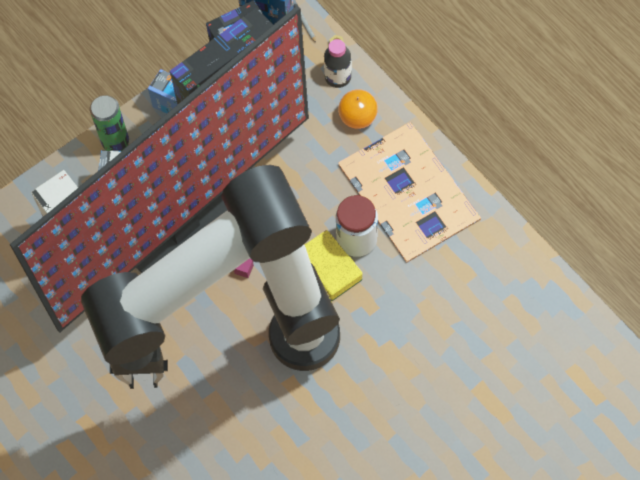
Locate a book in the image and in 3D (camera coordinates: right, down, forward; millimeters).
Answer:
[409, 191], at (164, -89, 2672)

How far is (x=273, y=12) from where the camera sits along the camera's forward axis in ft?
8.819

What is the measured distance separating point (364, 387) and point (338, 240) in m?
0.271

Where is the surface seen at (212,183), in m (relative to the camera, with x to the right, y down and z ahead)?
(-0.187, -0.098, 2.543)

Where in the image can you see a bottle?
(337, 64)

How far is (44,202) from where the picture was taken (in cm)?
249.3

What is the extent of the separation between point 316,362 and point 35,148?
50.30 inches

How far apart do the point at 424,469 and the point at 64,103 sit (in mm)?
1532

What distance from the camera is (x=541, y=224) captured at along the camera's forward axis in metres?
3.392

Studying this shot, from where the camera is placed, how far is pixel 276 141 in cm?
262.2

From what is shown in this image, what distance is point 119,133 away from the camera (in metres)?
2.673

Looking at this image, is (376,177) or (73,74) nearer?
(376,177)

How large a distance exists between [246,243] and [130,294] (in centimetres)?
21.0

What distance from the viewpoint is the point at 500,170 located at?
11.325 feet

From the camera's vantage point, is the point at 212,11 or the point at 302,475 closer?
the point at 302,475

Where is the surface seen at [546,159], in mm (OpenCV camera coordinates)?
(537, -191, 3460)

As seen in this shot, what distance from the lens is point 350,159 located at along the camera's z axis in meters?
2.702

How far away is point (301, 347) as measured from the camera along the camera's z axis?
2.512m

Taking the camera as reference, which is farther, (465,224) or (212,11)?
(212,11)
